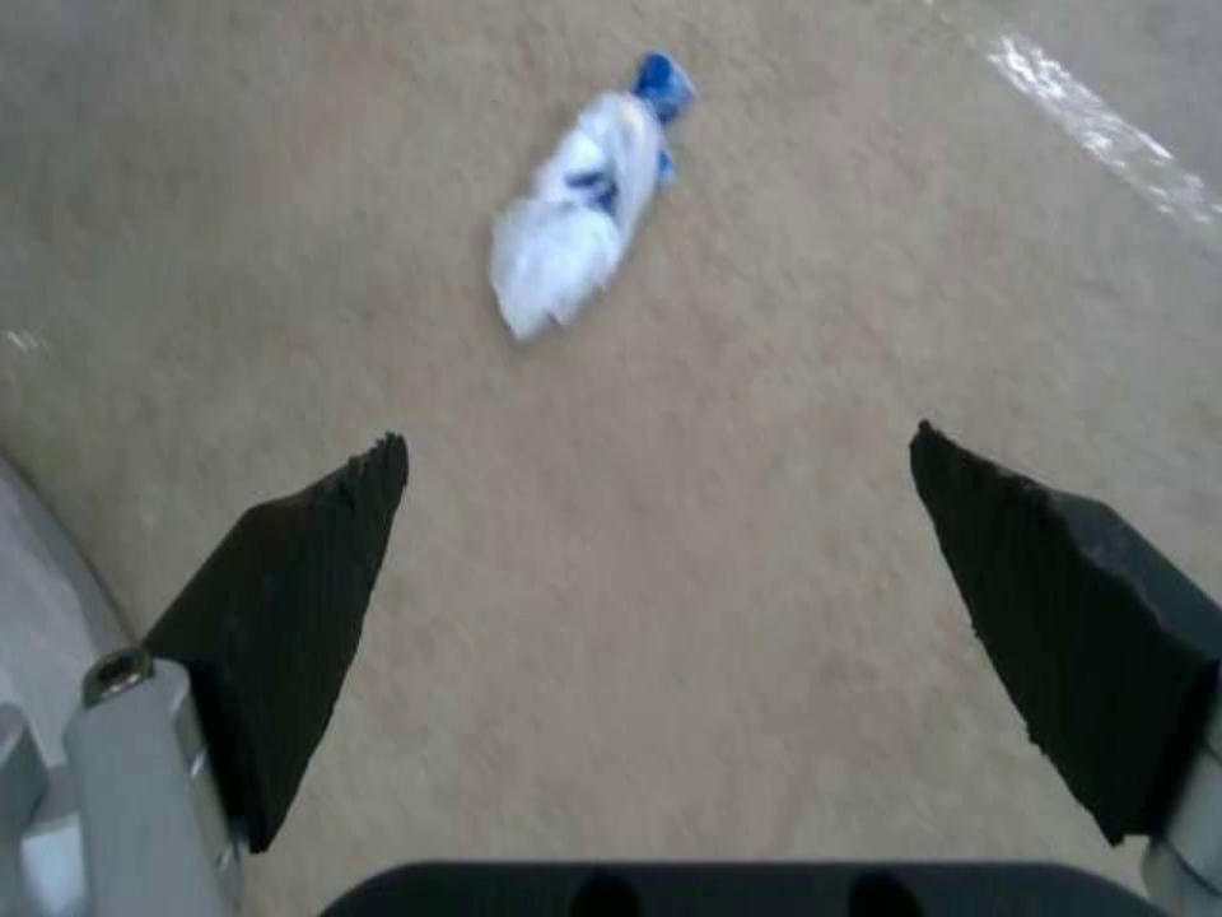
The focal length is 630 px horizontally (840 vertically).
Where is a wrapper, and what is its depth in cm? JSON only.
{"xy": [579, 215], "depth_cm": 39.3}
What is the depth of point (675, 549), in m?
0.393
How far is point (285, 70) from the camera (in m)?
0.431
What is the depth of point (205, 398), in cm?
37.9
